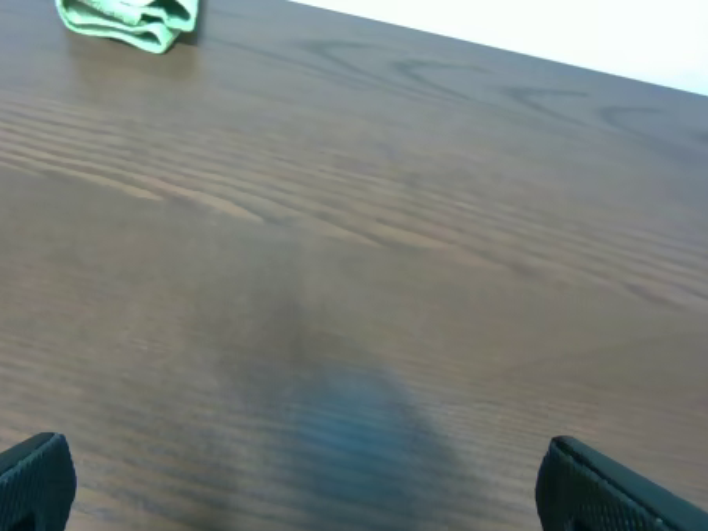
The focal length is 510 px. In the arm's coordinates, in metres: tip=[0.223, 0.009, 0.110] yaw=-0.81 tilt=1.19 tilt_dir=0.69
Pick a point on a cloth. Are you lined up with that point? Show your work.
Cloth: at (143, 22)
Spot straight below the gripper: below the picture
Offset right in the picture ~ -0.116 m
Offset up in the picture ~ 0.402 m
Picture right, in the arm's axes = (cos(yaw), sin(yaw)) = (cos(-0.81), sin(-0.81)) = (0.689, -0.724)
Picture up, in the arm's axes = (-sin(yaw), cos(yaw)) = (0.724, 0.689)
Move = offset right * picture right + offset up * picture up = -0.116 * (0.689, -0.724) + 0.402 * (0.724, 0.689) = (0.211, 0.361) m
New position = tip + move = (0.223, 0.009) + (0.211, 0.361) = (0.434, 0.370) m
Length of the move = sqrt(0.211**2 + 0.361**2) = 0.418 m
Lined up (within 0.02 m)? 0.418 >= 0.02, so no
